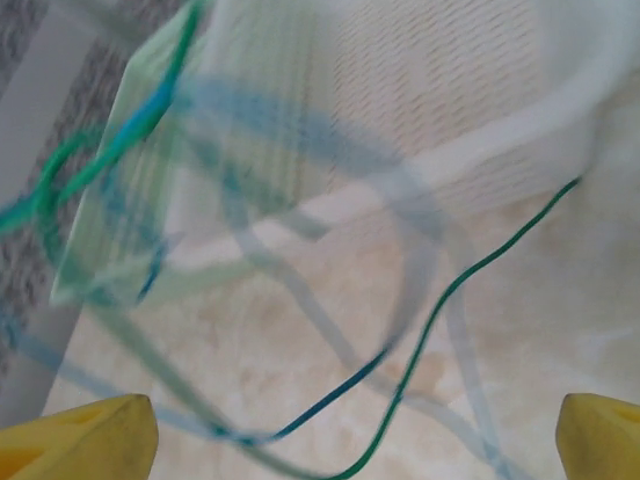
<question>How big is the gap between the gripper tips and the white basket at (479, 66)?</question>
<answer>Around 0.275 m, I'd say.</answer>
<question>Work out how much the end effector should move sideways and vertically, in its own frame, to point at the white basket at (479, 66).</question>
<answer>You'd move 0.084 m to the right and 0.048 m up.</answer>
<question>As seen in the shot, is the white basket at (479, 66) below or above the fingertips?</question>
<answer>In the shot, the white basket at (479, 66) is above the fingertips.</answer>
